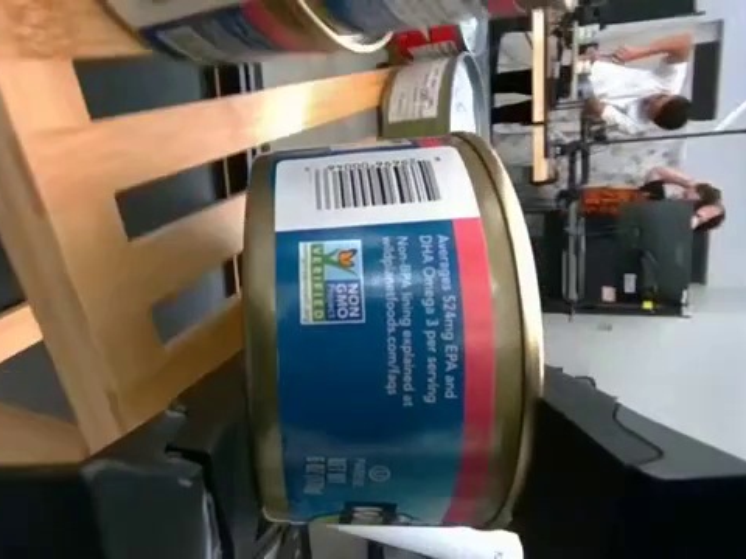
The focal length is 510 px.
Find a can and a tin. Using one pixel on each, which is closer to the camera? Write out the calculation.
Can: pixel (393, 302), depth ~ 7.7 cm
Tin: pixel (442, 41), depth ~ 23.2 cm
Depths: 7.7 < 23.2
Closer: can
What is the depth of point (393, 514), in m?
0.09
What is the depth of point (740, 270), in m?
3.30
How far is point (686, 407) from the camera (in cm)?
365.9
